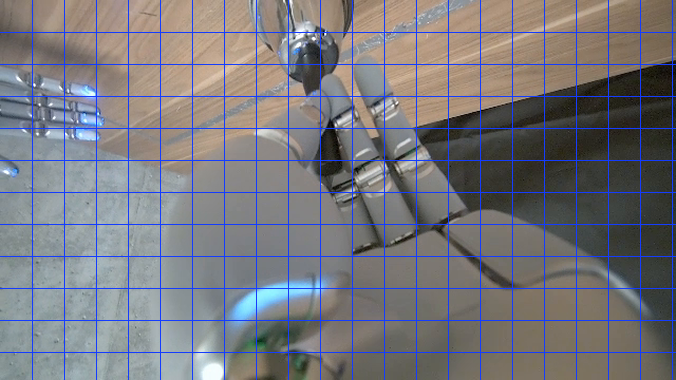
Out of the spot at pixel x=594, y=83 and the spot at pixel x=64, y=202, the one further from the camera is the spot at pixel x=64, y=202.
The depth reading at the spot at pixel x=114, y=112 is 52.6 cm.
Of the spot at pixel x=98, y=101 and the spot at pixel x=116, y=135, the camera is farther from the spot at pixel x=116, y=135.
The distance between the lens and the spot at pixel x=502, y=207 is 43.8 cm.
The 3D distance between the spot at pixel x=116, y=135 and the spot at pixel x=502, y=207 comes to 93.3 cm.
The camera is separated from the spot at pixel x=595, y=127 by 40.5 cm.
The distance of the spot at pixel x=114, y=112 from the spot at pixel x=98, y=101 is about 3.4 cm.
